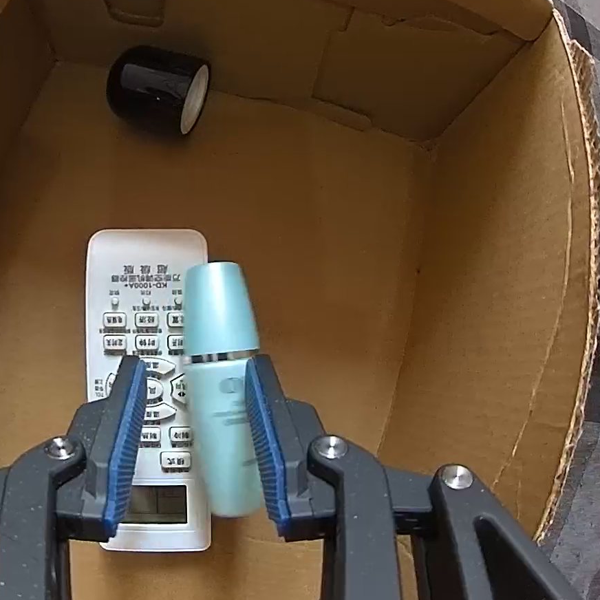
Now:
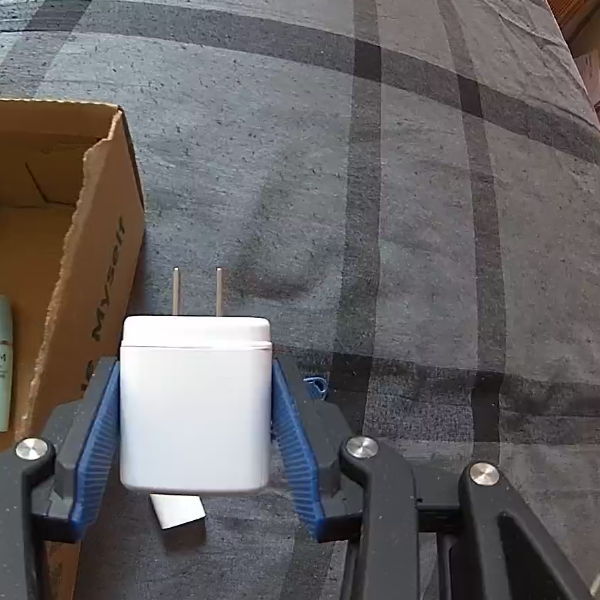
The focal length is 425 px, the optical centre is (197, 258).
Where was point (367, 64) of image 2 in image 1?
[579, 33]
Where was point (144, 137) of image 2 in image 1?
hidden
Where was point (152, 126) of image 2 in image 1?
hidden
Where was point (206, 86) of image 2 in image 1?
hidden
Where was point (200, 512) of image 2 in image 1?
hidden
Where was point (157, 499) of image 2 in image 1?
hidden
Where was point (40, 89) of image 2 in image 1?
out of view
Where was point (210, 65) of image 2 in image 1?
out of view
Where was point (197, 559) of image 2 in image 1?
hidden
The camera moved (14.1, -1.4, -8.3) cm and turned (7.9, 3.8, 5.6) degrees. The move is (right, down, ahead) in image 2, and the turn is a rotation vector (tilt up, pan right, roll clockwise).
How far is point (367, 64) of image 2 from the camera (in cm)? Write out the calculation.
Match in image 1: (579, 33)
Lens distortion: too large to triangulate
Estimated depth ≈ 34.5 cm
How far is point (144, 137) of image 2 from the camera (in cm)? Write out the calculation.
Match in image 1: hidden, so can't triangulate
Estimated depth ≈ 30.9 cm
